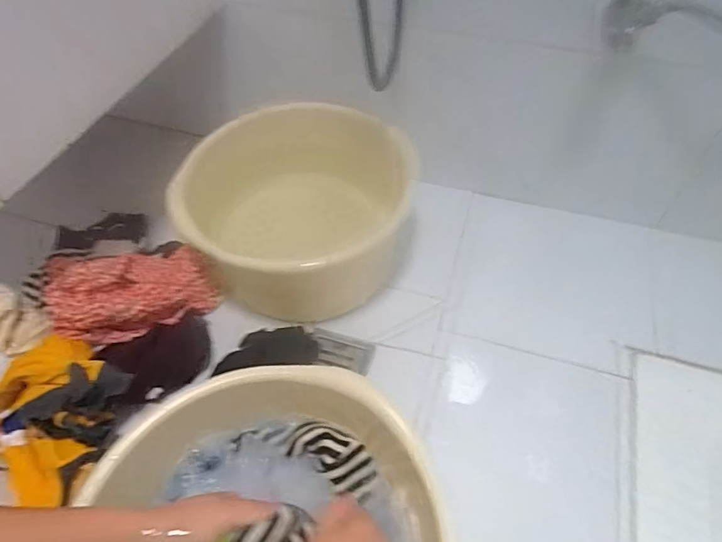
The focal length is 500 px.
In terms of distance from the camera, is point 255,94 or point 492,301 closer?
point 492,301

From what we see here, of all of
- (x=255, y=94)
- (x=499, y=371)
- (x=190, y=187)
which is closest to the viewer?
(x=499, y=371)

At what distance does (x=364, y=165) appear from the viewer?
82.9 cm

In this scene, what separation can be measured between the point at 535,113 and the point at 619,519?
22.87 inches

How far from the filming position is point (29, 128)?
0.518 m

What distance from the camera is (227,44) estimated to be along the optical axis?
87.4 centimetres

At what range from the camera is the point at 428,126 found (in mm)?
853

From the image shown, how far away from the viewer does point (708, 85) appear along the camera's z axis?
0.678 m

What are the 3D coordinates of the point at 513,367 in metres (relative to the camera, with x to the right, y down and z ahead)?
(0.214, 0.136, 0.698)

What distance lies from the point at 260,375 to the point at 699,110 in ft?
2.307

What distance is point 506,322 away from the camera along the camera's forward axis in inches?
29.18

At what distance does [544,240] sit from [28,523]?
0.778m

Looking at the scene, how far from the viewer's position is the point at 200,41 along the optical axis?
860 millimetres

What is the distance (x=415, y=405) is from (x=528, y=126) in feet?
1.585

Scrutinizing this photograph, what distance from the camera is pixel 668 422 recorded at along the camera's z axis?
0.663 metres

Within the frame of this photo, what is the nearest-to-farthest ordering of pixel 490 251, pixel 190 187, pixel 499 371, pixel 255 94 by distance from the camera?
pixel 499 371
pixel 190 187
pixel 490 251
pixel 255 94

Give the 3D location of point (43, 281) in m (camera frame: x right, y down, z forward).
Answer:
(-0.464, 0.015, 0.725)

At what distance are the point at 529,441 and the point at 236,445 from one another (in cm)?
36.8

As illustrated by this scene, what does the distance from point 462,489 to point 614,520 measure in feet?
0.572

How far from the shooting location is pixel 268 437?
1.825 feet

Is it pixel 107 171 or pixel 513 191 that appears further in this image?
pixel 107 171

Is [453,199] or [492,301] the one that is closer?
[492,301]

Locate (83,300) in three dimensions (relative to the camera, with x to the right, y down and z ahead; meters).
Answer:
(-0.383, 0.040, 0.687)
